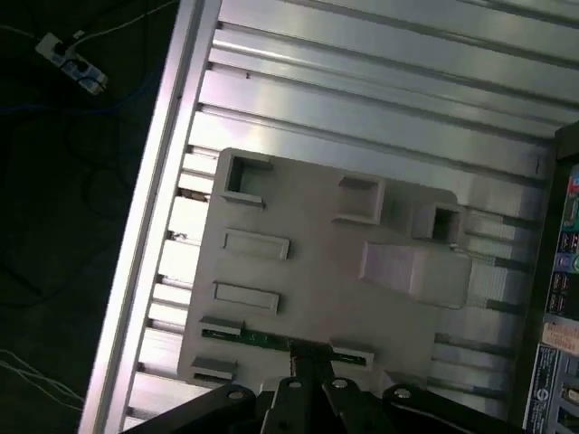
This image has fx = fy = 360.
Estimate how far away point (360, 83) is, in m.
0.330
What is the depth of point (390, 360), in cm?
31.4
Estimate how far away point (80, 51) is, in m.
1.151
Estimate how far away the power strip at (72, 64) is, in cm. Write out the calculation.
True span ≈ 24.8 cm
Endpoints: (41, 41), (104, 88)
Span in pixels = sqrt((104 - 41)^2 + (88 - 41)^2) = 79 px
Distance = focal length * true span / span in pixels = 360 * 24.8 / 79 = 113.0 cm
